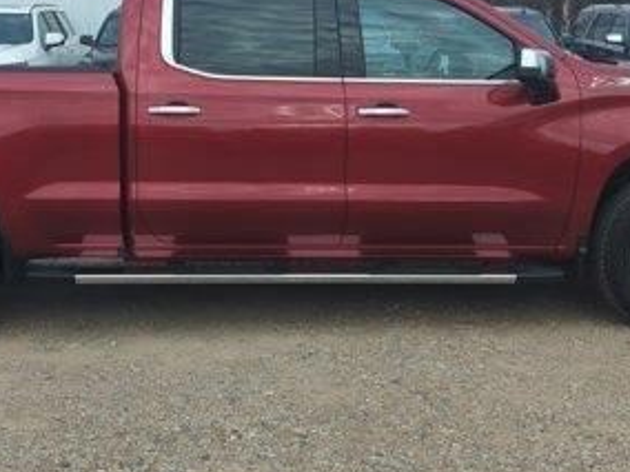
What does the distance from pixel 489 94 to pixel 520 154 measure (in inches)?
13.1

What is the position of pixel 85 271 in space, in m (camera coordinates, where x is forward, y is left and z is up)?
(5.53, 1.15, -0.18)

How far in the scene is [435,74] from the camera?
559 cm

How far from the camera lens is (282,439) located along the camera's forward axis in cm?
436

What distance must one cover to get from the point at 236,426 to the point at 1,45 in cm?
1066

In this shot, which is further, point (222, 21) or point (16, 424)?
point (222, 21)

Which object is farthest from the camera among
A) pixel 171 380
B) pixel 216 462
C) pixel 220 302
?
pixel 220 302

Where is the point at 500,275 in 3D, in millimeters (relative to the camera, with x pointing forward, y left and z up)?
(5587, -916, -195)

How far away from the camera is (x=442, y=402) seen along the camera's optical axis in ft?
15.6

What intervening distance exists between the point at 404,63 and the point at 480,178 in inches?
27.2

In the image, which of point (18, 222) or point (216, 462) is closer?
point (216, 462)

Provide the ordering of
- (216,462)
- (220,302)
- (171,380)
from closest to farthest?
(216,462)
(171,380)
(220,302)

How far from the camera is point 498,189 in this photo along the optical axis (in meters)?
5.57

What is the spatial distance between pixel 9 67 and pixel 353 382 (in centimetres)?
234

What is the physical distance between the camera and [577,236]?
225 inches

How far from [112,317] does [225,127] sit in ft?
4.39

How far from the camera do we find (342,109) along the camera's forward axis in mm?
5449

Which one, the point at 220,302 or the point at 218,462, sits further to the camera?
the point at 220,302

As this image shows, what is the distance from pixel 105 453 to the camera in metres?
4.23

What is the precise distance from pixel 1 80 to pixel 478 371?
105 inches

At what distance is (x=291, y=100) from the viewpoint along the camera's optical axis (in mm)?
5442

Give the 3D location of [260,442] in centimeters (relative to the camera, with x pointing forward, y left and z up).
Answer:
(434, 21, -79)

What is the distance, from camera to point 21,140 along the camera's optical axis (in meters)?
5.37
